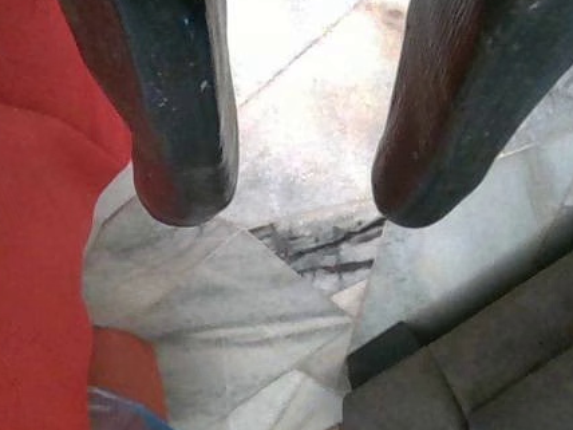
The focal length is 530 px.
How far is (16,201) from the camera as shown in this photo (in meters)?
0.366

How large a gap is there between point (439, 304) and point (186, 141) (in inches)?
35.44

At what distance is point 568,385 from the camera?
2.129ft

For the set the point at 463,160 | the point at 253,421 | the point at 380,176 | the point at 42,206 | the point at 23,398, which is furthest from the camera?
the point at 253,421

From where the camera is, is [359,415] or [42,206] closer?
[42,206]

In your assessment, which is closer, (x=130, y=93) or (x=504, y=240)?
(x=130, y=93)

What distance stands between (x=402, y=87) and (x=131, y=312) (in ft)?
2.535

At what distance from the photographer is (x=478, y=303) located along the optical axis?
92.5 cm

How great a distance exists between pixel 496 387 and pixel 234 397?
0.447m

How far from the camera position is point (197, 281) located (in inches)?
31.10

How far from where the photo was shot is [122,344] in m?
0.784

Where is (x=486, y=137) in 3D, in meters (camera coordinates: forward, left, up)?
(0.070, -0.026, 0.010)

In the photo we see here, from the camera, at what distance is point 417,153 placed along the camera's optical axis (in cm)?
8.2

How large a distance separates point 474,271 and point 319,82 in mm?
440

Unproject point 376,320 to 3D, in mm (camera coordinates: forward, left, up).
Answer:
(906, -152, -180)

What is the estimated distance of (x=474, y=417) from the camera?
723 millimetres

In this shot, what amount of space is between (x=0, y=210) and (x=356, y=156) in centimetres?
47.8

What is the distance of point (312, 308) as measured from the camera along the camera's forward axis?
0.865 m

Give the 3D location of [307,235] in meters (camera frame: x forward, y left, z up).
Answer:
(0.781, -0.029, -0.030)

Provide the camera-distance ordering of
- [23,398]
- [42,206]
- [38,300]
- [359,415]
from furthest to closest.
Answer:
[359,415], [42,206], [38,300], [23,398]

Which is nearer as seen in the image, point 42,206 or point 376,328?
point 42,206

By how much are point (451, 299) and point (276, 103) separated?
18.92 inches

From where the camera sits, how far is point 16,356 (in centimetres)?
29.4
